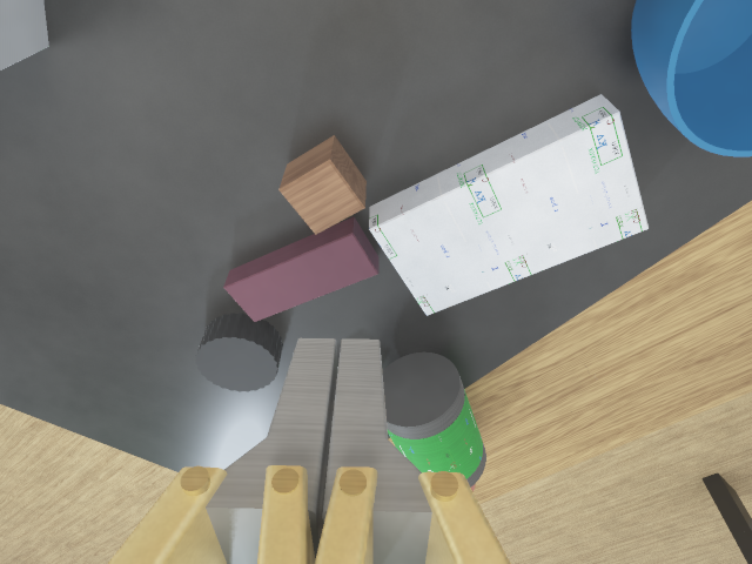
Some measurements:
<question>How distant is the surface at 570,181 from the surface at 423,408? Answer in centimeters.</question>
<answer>17.2 cm.</answer>
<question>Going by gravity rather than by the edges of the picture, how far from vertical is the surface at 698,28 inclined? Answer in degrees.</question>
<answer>90°.</answer>
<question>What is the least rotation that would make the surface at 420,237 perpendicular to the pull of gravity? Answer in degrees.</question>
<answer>0°.</answer>
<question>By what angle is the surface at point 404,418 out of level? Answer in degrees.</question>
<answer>90°.</answer>
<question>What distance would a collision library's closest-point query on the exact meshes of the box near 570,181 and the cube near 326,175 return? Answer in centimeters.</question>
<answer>1.5 cm.</answer>
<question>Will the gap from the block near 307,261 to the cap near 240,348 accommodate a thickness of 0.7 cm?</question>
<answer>Yes.</answer>
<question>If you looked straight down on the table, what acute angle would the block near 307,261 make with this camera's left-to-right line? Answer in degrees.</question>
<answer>26°.</answer>
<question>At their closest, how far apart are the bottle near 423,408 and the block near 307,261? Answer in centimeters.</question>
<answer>8.8 cm.</answer>
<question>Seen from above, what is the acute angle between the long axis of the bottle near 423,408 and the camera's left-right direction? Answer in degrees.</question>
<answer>71°.</answer>
